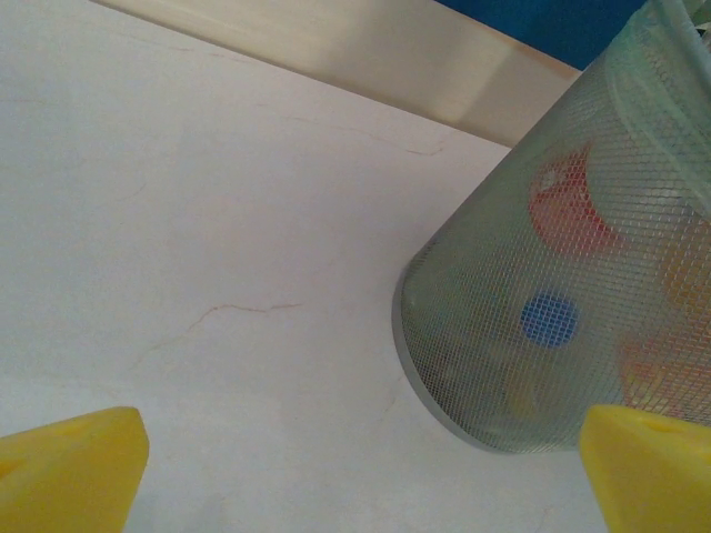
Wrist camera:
Q: Which half of the picture would contain the part of the bin at column 534, row 334, right or left, after a flip that keeps the left and right edges where they are?
A: right
Q: What sign is the bin at column 534, row 334's horizontal offset from centre if rightward counts as positive, positive or negative?
A: positive
Q: To centre the blue cap at column 550, row 319 in the photo, should the camera be panned right or left?
A: right
